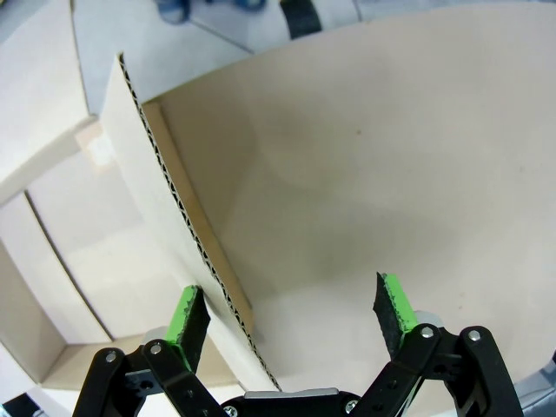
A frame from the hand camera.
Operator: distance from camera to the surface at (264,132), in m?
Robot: approximately 0.279 m
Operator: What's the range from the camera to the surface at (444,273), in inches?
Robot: approximately 12.6 in
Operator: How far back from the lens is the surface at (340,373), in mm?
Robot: approximately 393 mm
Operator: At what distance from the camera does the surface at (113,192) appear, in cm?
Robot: approximately 30.7 cm
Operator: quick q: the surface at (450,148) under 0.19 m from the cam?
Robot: no
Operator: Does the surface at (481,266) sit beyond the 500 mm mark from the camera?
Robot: no
